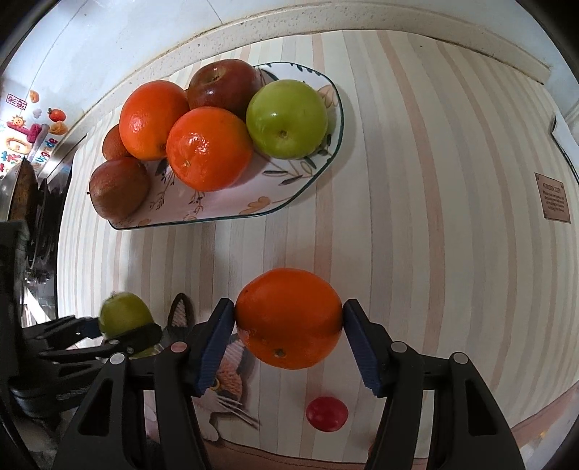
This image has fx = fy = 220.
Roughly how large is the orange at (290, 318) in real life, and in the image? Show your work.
Actual size ~ 5.2 cm
Opposite edges: (235, 318), (342, 318)
Apparent size = 342 - 235 = 107 px
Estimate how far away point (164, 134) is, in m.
0.149
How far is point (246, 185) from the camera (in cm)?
16.8
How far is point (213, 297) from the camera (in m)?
0.173
